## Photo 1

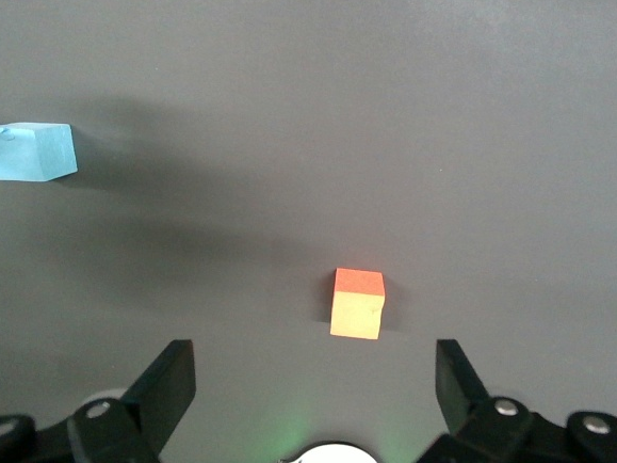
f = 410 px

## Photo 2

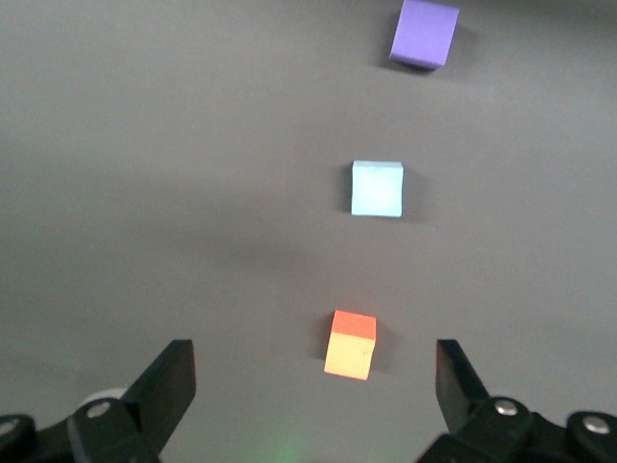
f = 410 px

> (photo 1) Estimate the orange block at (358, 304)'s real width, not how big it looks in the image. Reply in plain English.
0.060m or so.
